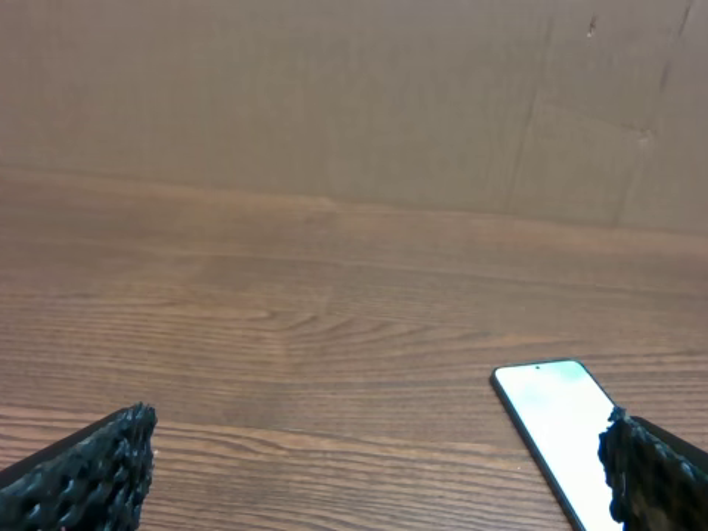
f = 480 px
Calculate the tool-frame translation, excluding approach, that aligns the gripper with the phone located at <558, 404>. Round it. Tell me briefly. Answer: Shift 12cm to the right and 16cm down.
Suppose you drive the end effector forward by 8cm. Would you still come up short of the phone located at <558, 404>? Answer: Yep
